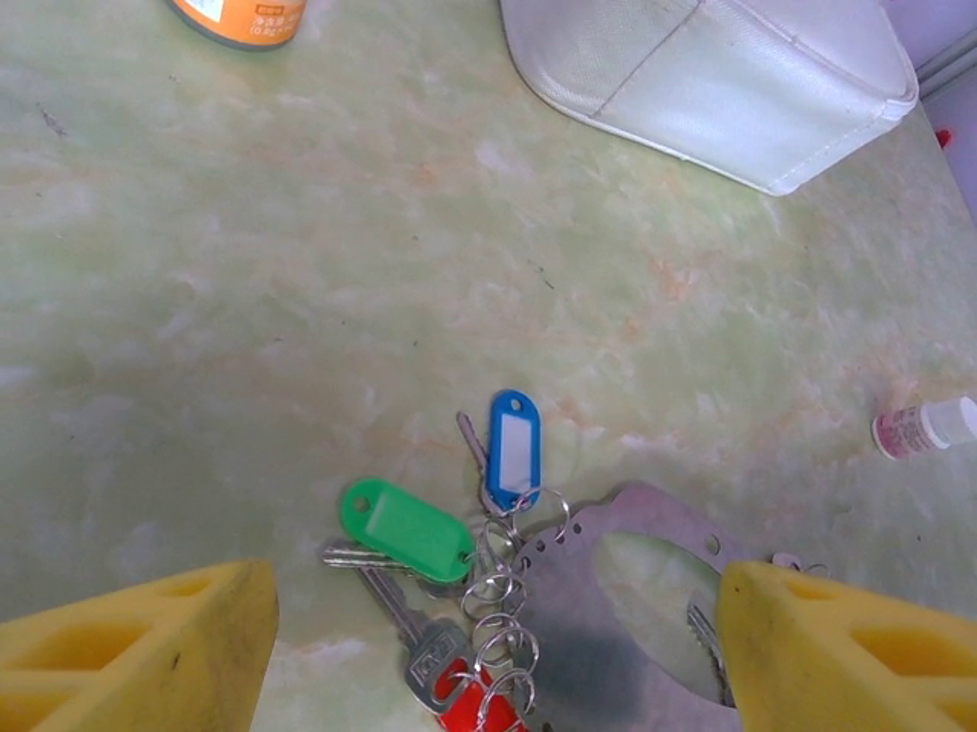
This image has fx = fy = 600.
Suppose the image is mirrored top-to-bottom; is the blue tag at pixel (513, 447) then positioned lower in it than the red tag at pixel (470, 694)?
A. no B. yes
=> B.
Using screen coordinates where y increases downward, is the dy needed to move a cursor from the red tag at pixel (470, 694) to the blue tag at pixel (513, 447) positive or negative?
A. negative B. positive
=> A.
